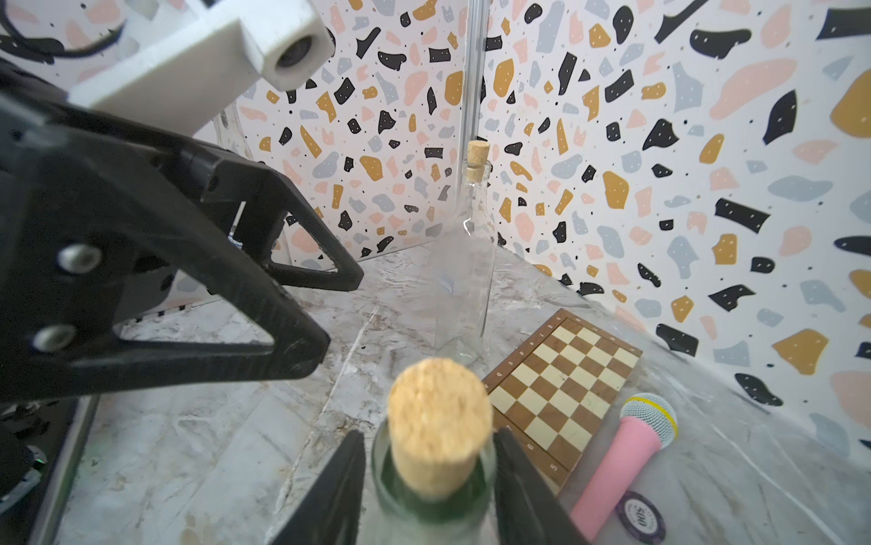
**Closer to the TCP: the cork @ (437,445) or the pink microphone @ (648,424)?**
the cork

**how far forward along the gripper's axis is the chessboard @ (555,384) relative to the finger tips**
21.1 cm

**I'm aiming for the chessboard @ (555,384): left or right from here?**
right

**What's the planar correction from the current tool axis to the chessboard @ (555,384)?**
right 15.0 cm, down 19.2 cm

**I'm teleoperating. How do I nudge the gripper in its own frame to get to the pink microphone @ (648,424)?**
right 22.7 cm, down 18.8 cm, forward 15.7 cm

